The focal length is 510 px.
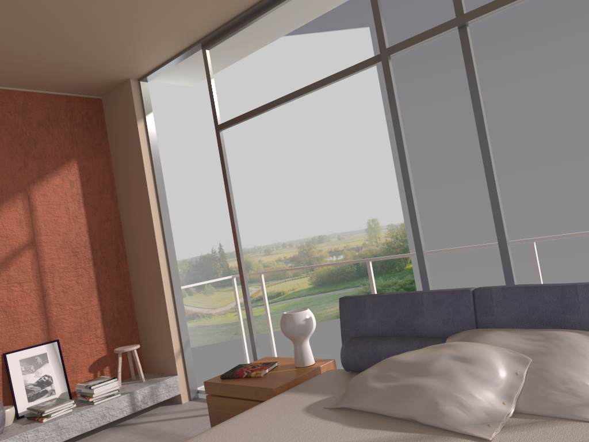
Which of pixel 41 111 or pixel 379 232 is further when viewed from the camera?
pixel 379 232

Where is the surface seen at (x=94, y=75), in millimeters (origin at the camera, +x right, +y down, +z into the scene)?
(-1856, -1345, 4723)

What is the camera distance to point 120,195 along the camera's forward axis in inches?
207

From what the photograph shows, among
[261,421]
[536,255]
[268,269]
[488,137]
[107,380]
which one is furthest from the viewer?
[268,269]

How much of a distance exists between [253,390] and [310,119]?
20.5 meters

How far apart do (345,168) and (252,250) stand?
18.0ft

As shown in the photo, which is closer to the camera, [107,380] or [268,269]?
[107,380]

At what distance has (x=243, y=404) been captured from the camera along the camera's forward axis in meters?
2.97

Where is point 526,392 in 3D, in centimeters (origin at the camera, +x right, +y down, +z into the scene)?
(86, 64, 190)

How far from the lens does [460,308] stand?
100 inches

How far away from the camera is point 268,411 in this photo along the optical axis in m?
2.41

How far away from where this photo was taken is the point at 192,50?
4462mm

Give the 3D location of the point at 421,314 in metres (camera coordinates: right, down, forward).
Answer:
(0.67, 0.49, 2.69)

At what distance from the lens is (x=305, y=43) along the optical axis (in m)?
22.8

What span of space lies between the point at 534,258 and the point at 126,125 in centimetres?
385

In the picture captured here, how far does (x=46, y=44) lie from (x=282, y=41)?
19.9 metres

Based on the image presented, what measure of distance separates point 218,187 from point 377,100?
8164 mm

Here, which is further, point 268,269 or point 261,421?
point 268,269

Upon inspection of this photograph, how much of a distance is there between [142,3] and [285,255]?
1875 centimetres

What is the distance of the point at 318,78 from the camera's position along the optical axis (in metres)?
22.8

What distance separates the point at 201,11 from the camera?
12.6 ft

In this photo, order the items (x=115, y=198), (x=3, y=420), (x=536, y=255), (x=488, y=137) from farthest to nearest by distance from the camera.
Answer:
1. (x=115, y=198)
2. (x=3, y=420)
3. (x=536, y=255)
4. (x=488, y=137)

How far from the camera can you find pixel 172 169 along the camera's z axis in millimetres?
21630
